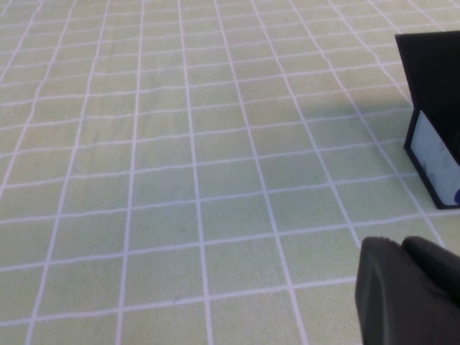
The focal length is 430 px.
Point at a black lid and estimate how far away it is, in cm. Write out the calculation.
Location: (430, 55)
Edges: (427, 33), (432, 108)
Size in the image = √((432 − 427)² + (108 − 33)²) = 75 px
True size ≈ 5.4 cm
Depth = focal length × true size ÷ size in the image = 430 × 5.4 ÷ 75 = 31.0 cm
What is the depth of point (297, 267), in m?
0.282
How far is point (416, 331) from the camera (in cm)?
7.1
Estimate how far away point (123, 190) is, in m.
0.346
